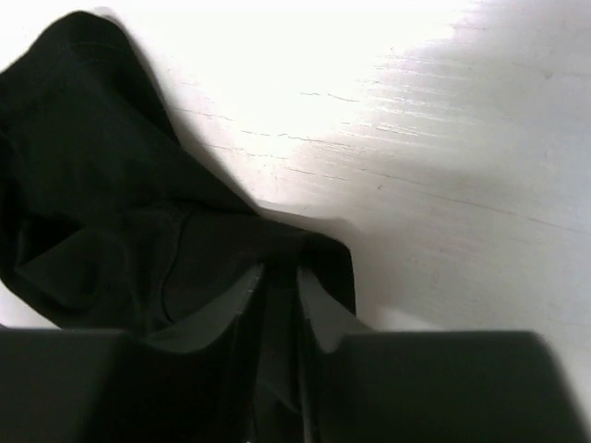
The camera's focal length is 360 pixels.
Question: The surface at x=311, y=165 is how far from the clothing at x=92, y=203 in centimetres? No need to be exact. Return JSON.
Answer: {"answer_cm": 14}

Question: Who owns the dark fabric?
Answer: The photo can't show who owns it.

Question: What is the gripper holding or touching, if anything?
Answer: It seems to be pinching a fold of black cloth between its fingertips.

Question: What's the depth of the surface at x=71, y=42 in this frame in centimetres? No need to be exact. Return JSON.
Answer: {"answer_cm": 15}

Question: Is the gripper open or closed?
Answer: The gripper looks nearly closed, with only a narrow gap between its fingertips.

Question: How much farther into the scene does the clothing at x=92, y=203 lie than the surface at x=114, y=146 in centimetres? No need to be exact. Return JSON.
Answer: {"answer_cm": 4}

